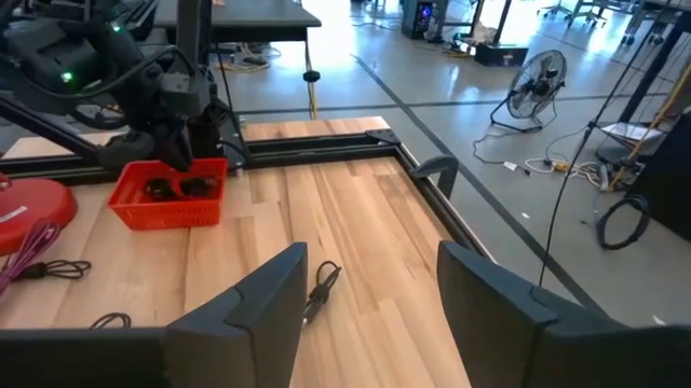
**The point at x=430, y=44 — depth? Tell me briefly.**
Looks like 466.6 cm.

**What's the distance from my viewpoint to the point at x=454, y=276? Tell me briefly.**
Approximately 9.4 cm.

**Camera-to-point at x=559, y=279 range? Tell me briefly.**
Depth: 159.6 cm.

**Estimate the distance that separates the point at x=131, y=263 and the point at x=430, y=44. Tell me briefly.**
Approximately 493.0 cm.

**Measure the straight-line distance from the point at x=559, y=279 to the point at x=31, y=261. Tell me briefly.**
183.6 cm

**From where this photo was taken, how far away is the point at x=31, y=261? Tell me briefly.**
Roughly 43.4 cm.

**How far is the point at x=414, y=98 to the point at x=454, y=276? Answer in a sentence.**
I get 330.3 cm.

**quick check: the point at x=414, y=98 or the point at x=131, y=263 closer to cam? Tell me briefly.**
Closer: the point at x=131, y=263

